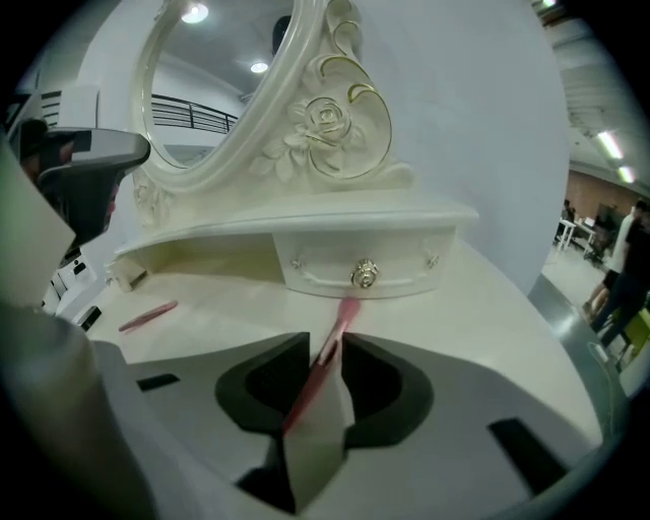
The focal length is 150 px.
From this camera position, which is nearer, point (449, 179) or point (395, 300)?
point (395, 300)

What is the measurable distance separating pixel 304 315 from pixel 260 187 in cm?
20.1

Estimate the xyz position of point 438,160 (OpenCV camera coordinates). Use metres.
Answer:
(0.165, -0.138, 0.170)

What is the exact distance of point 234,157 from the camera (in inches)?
7.44

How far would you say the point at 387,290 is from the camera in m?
0.135

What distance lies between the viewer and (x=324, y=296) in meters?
0.152

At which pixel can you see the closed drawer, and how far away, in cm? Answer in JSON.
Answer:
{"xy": [365, 272], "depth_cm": 12.6}

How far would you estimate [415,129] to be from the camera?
155 millimetres

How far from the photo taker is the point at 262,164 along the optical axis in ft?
0.656

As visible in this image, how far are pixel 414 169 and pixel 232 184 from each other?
11.24 inches

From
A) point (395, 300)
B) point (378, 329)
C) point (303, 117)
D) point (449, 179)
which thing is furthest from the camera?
point (449, 179)

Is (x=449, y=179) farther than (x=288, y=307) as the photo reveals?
Yes

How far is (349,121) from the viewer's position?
151 millimetres

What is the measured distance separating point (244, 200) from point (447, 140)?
1.086ft

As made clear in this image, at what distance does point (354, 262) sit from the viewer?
12.7cm

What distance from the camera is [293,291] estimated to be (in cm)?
16.3

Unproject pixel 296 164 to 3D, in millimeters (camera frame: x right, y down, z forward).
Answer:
(-40, -130, 195)

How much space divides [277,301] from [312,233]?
0.085 m
